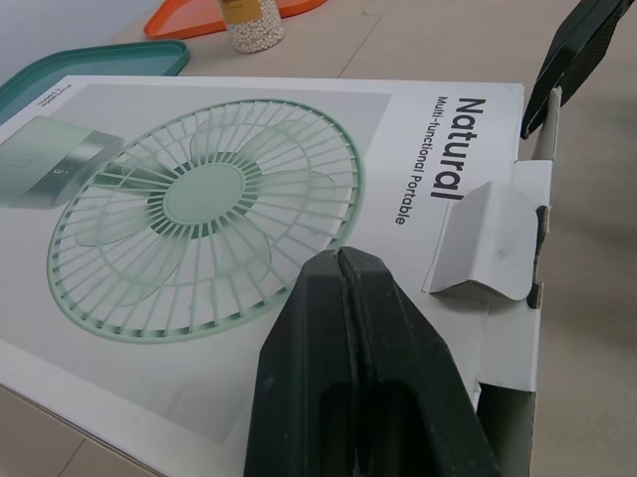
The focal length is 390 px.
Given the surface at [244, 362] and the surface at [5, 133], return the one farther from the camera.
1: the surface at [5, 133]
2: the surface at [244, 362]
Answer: 1
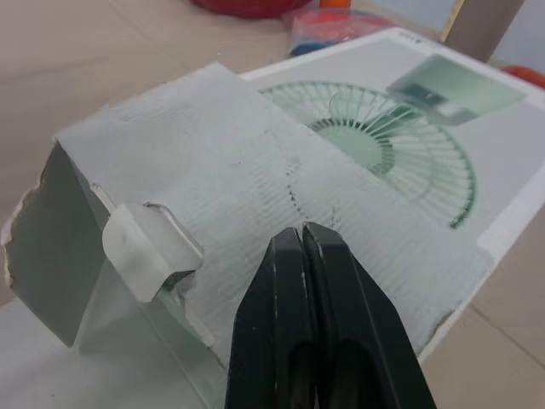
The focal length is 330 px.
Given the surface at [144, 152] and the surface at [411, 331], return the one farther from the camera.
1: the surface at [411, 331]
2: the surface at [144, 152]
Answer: 2
